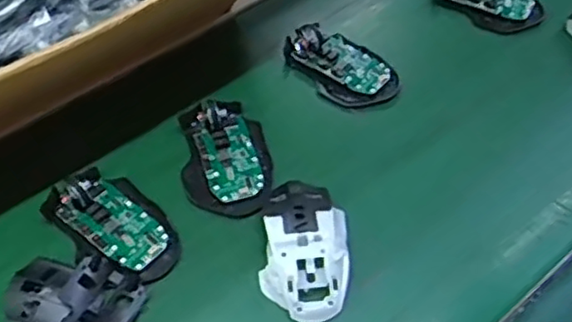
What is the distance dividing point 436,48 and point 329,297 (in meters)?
0.294

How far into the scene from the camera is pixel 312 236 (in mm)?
461

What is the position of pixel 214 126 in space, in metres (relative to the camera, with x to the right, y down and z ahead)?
(-0.061, -0.029, 0.546)

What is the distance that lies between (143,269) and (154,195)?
72 millimetres

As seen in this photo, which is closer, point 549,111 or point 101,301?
point 101,301

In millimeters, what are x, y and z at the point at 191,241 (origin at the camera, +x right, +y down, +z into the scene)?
(-74, 63, 495)

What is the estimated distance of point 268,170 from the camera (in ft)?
1.744

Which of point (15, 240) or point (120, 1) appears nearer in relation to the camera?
point (15, 240)

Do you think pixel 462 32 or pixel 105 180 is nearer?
pixel 105 180

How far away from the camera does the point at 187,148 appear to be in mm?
548

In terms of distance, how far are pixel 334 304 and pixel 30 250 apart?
0.784 feet

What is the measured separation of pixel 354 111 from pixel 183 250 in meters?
0.203

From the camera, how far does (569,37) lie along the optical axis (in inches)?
24.40

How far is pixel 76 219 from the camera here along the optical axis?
19.58 inches

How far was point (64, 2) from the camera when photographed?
0.574m

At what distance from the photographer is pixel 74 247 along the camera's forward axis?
49.3 centimetres

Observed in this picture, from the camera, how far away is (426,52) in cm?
62.1

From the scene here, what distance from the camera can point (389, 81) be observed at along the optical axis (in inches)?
23.19

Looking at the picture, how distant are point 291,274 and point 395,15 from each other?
32.7 cm

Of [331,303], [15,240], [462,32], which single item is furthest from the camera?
[462,32]

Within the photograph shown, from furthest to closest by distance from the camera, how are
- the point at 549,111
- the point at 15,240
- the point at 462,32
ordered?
the point at 462,32 > the point at 549,111 > the point at 15,240

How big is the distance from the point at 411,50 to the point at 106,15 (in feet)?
0.942

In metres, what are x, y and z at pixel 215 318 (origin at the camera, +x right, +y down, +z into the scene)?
(-0.051, 0.113, 0.454)
